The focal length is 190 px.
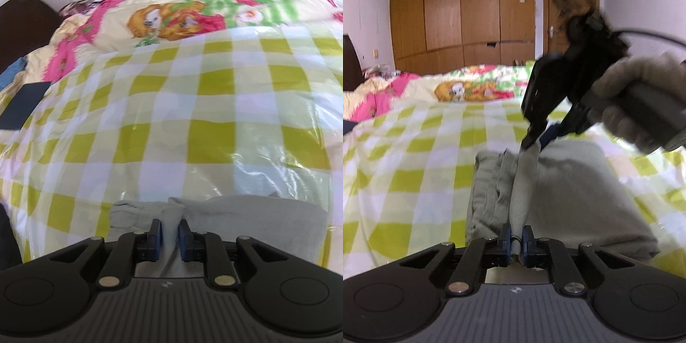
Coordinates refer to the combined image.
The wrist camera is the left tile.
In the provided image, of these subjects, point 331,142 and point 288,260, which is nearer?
point 288,260

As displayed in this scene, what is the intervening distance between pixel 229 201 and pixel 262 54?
0.850 feet

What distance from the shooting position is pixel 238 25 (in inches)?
12.07

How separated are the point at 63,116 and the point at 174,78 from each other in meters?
0.268

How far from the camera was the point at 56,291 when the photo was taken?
0.045 meters

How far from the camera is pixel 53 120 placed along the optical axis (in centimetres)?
39.7

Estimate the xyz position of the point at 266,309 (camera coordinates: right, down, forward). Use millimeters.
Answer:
(27, 39, 40)

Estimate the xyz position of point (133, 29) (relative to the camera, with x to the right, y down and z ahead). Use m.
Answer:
(-0.114, -0.445, 0.489)

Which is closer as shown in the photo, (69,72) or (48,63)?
(69,72)

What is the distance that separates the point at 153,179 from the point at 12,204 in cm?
38.1

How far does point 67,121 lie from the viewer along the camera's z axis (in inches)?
14.46

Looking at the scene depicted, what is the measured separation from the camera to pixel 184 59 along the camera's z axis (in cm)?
31.8

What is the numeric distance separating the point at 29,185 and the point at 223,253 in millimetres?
392

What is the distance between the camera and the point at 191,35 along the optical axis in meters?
0.357

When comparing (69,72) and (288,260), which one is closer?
(288,260)

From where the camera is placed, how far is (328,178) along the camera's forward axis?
0.154 meters

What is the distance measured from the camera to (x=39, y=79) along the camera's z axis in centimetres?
58.5
